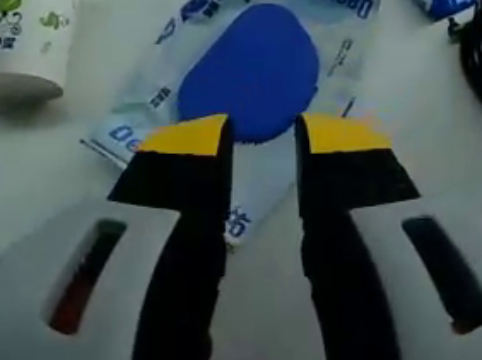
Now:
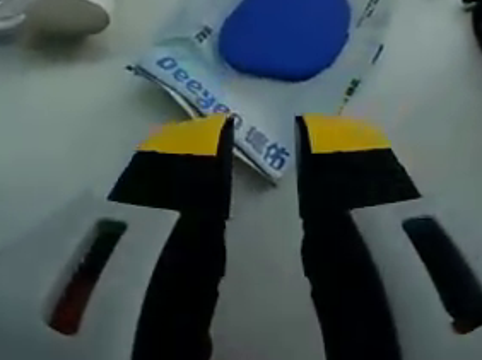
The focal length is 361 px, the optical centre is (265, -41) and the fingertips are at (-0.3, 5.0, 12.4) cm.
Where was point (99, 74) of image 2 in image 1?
[58, 141]
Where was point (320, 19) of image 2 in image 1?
[287, 70]
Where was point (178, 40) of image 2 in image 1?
[134, 105]
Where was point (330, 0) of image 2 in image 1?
[298, 49]
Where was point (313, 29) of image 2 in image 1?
[280, 82]
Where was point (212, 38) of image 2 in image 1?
[170, 99]
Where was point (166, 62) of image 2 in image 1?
[121, 132]
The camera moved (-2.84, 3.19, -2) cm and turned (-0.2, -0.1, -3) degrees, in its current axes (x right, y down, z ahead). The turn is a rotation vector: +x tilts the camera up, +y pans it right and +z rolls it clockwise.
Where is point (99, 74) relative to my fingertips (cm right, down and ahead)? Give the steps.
Match in image 1: (58, 141)
Lens distortion: too large to triangulate
Depth ≈ 19.0 cm
Right of the camera ≈ -9.8 cm
Down from the camera ≈ 6.8 cm
From the fingertips = (right, down, depth) − fingertips = (-9.8, 6.8, 19.0) − (-0.3, 5.0, 12.4) = (-9.5, 1.8, 6.6) cm
Between the fingers? no
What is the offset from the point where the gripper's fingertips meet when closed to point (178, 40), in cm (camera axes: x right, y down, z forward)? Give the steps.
Match in image 1: (134, 105)
Lens distortion: too large to triangulate
Depth ≈ 20.5 cm
Right of the camera ≈ -5.1 cm
Down from the camera ≈ 4.8 cm
From the fingertips = (right, down, depth) − fingertips = (-5.1, 4.8, 20.5) − (-0.3, 5.0, 12.4) = (-4.8, -0.2, 8.1) cm
Between the fingers? no
